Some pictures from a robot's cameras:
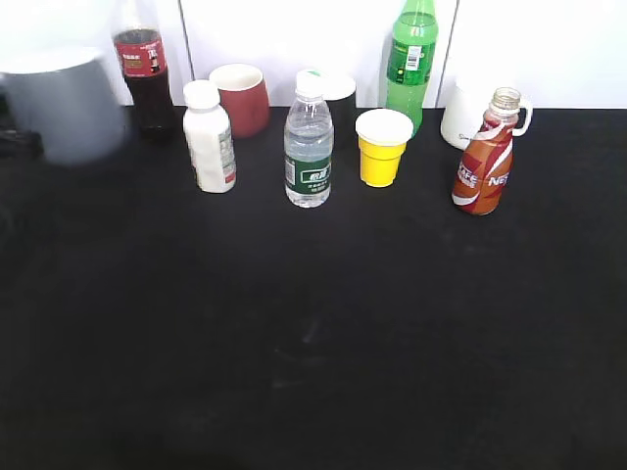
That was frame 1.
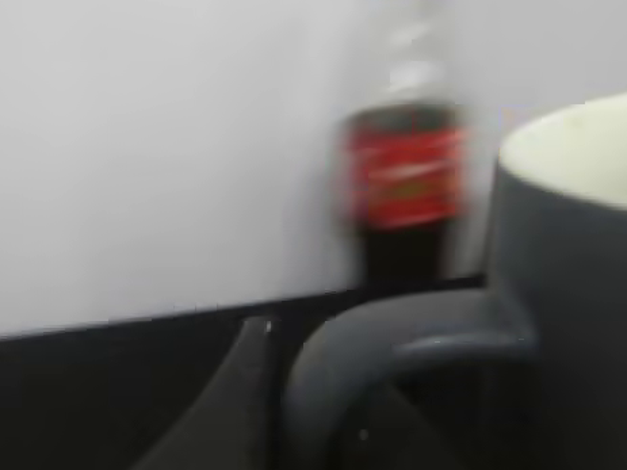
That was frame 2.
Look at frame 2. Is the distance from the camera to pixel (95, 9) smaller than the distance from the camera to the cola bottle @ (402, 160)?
no

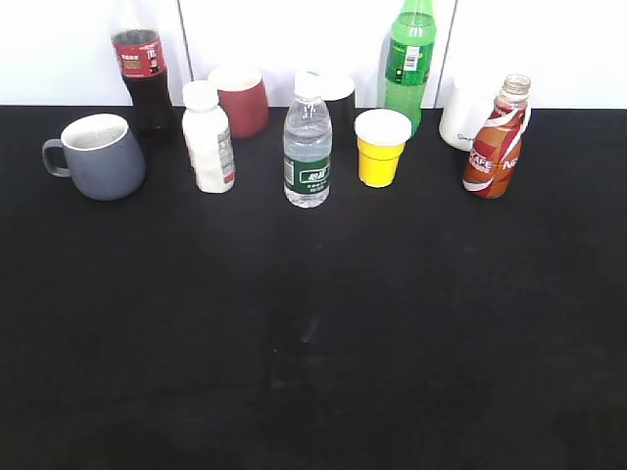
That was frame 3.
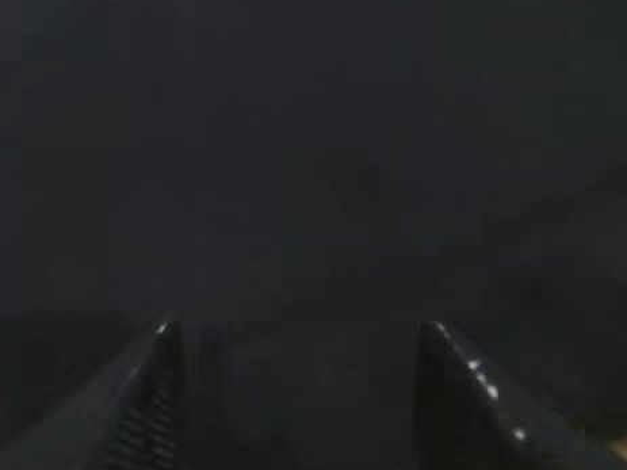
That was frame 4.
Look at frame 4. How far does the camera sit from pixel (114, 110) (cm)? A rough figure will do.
39 cm

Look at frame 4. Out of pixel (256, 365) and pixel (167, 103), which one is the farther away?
pixel (167, 103)

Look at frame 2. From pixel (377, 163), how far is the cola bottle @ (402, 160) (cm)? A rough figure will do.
1 cm

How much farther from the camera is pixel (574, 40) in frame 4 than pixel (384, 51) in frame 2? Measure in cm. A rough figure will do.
11 cm

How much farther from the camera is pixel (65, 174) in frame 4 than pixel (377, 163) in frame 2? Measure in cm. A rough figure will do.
7 cm

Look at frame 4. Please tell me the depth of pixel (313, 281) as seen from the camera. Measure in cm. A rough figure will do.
34 cm

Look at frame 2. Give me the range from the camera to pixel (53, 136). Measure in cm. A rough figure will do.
40 cm

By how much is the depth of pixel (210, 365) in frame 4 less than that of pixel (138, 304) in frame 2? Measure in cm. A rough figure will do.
13 cm

